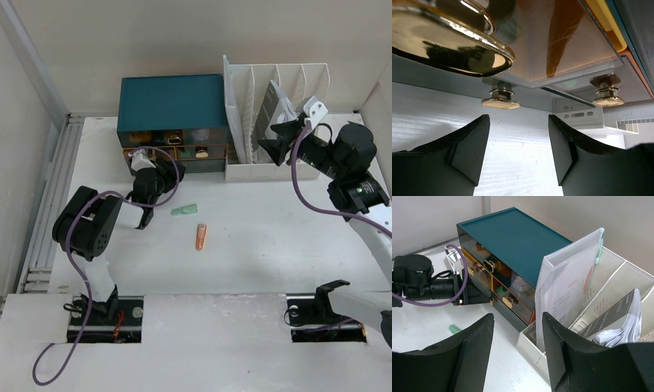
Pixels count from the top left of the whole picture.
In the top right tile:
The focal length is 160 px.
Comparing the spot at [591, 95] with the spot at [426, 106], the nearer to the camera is the spot at [426, 106].
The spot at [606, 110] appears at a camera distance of 0.274m.
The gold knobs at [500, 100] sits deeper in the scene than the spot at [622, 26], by 0.075m.
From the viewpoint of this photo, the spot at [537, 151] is 0.254m away.
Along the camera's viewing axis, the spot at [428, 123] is 0.147m out.
